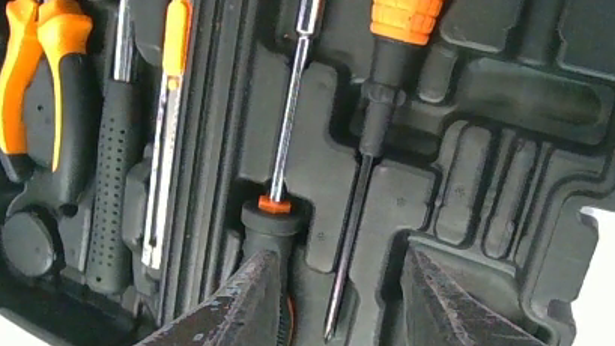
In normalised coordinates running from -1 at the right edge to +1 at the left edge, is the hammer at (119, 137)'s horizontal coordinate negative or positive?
positive
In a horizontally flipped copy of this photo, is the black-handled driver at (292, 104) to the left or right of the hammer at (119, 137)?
left
